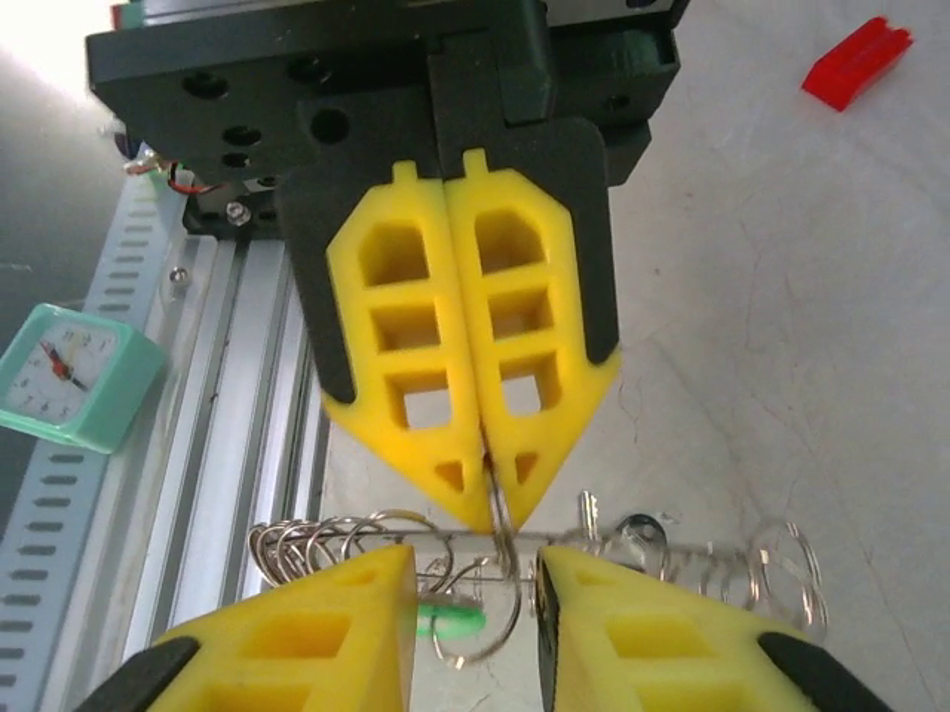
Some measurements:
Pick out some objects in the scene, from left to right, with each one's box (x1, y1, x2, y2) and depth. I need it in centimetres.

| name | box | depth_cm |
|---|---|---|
| teal alarm clock | [0, 304, 165, 454] | 27.9 |
| red plastic clip | [803, 16, 913, 111] | 36.6 |

